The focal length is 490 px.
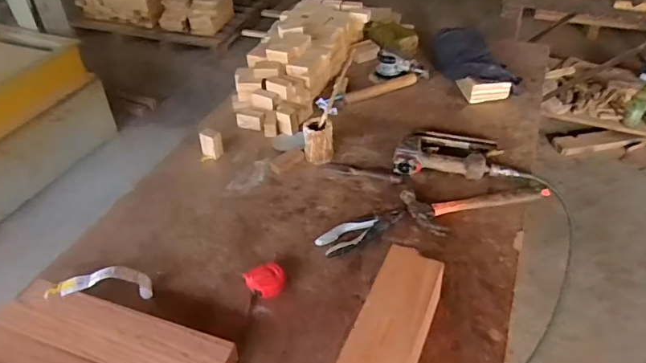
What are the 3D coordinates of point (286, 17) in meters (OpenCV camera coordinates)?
(-0.110, -0.496, 1.467)

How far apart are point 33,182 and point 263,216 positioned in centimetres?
148.2

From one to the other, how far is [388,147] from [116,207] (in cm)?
63.3

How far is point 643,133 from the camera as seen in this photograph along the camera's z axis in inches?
81.23

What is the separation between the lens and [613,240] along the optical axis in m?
2.037

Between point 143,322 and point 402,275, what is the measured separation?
0.422 meters

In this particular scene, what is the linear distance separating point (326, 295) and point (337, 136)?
45.9 cm

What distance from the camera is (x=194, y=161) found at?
112.1 centimetres

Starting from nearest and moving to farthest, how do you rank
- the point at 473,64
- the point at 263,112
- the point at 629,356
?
the point at 263,112, the point at 473,64, the point at 629,356

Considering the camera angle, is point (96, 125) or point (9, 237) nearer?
point (9, 237)

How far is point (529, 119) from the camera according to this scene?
1262mm

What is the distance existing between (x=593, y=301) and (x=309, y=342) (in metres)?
1.280

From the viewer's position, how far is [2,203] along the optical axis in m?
1.939

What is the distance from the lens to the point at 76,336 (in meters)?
0.754

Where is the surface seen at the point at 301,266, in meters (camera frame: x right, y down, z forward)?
(-0.040, 0.160, 0.921)

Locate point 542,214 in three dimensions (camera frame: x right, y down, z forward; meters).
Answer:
(0.938, 0.142, 2.087)

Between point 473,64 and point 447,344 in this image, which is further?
point 473,64

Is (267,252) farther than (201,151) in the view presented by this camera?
No

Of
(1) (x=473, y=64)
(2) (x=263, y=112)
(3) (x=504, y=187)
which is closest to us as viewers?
(3) (x=504, y=187)

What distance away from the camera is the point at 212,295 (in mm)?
875

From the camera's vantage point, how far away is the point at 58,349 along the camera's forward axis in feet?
2.411

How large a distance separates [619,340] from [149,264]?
4.834 ft

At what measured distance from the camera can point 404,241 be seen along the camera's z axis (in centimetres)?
94.1
